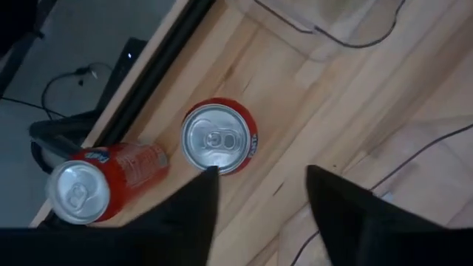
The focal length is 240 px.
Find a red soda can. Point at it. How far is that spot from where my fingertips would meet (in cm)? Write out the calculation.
Where the fingertips would meet: at (260, 177), depth ≈ 11.0 cm
Red soda can: at (109, 174), depth ≈ 19.8 cm
Forward = object depth − fingertip depth = 19.8 − 11.0 = 8.8 cm
Right of the fingertips ≈ -11.8 cm
Down from the fingertips ≈ 1.3 cm
Straight-line distance = √(forward² + right² + down²) = √(8.8² + (-11.8)² + 1.3²) = 14.8 cm
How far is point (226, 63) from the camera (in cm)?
29.5
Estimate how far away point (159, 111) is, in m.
0.308
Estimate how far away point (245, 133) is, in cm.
18.5
